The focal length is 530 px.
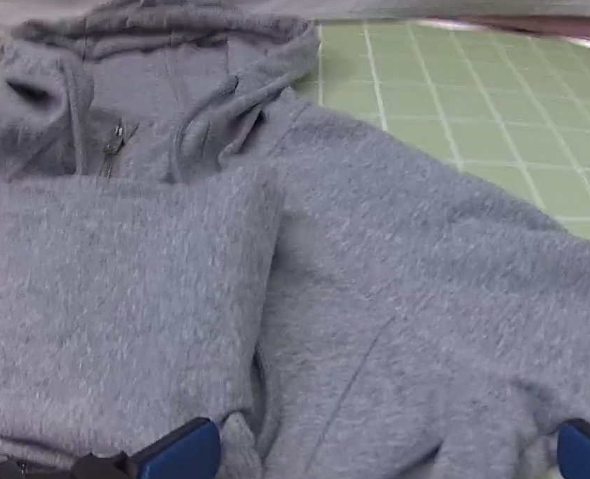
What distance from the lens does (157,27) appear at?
39.4 centimetres

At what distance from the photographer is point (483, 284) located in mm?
211

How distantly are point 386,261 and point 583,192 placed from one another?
0.452 feet

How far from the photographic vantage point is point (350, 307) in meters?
0.203

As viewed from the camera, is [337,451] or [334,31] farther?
[334,31]

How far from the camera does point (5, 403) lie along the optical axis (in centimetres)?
16.6

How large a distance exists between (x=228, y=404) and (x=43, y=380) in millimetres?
72

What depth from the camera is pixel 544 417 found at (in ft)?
0.500

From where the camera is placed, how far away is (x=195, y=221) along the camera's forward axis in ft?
0.728

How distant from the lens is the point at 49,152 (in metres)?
0.261

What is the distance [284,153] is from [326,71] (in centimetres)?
13.4

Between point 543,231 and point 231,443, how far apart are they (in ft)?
0.546

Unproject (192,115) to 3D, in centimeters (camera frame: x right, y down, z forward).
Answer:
(-5.8, -6.8, 28.2)

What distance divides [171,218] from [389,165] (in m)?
0.109

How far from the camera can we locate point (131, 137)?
0.954ft

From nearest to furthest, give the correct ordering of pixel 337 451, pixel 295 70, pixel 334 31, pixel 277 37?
1. pixel 337 451
2. pixel 295 70
3. pixel 277 37
4. pixel 334 31

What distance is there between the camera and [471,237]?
0.226m

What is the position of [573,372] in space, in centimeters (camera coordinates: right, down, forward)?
(10.9, 5.1, 18.1)

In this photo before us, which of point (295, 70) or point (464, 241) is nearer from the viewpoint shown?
point (464, 241)

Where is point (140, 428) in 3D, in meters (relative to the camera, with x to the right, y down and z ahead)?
(-0.052, 0.059, 0.158)

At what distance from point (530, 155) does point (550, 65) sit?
0.522ft

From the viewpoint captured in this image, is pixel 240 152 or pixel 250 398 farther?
pixel 240 152

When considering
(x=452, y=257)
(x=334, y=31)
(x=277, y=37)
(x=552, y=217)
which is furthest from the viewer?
(x=334, y=31)
